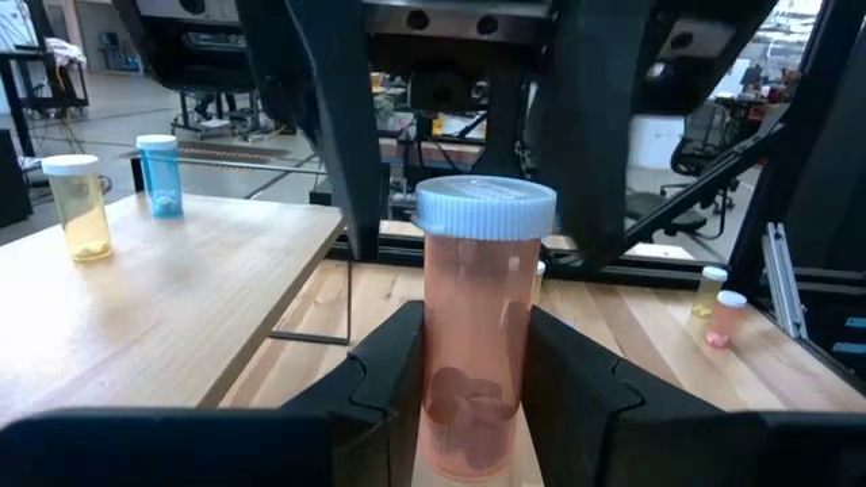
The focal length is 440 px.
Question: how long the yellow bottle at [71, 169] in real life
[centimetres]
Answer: My estimate is 6.4 cm.

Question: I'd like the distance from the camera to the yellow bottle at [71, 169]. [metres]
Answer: The yellow bottle at [71, 169] sits about 0.252 m away.

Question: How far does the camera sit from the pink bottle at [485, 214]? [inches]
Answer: The camera is 3.1 in from the pink bottle at [485, 214].

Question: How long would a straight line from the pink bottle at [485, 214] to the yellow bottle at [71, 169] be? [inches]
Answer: My estimate is 11.1 in.

